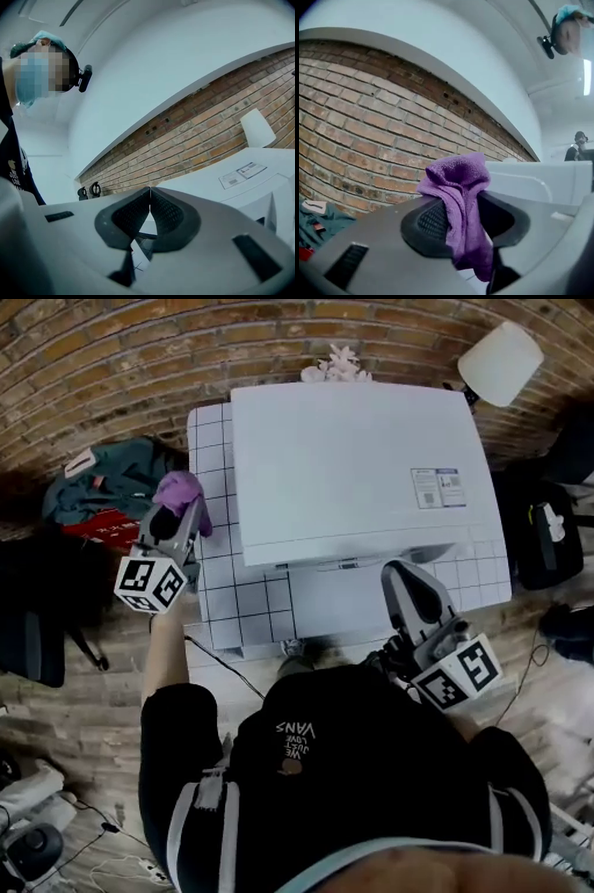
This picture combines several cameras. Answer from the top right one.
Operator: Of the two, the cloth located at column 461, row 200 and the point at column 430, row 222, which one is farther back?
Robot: the cloth located at column 461, row 200
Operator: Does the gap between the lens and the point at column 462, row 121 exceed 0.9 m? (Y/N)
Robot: N
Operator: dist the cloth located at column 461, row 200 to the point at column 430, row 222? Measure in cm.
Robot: 4.0 cm
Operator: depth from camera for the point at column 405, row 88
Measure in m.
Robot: 0.396 m
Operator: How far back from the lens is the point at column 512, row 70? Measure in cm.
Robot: 96.2 cm
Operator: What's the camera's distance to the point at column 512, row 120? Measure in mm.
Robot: 631 mm
